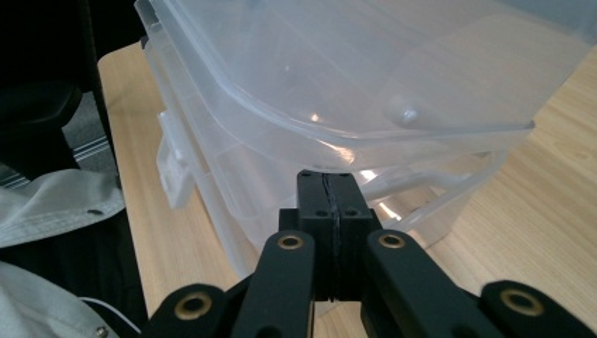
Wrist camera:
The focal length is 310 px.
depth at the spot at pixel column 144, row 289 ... 27 centimetres
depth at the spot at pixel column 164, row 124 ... 25 centimetres
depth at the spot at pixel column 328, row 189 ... 10 centimetres
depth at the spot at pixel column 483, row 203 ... 27 centimetres
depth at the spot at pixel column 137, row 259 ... 29 centimetres
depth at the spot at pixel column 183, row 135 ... 24 centimetres
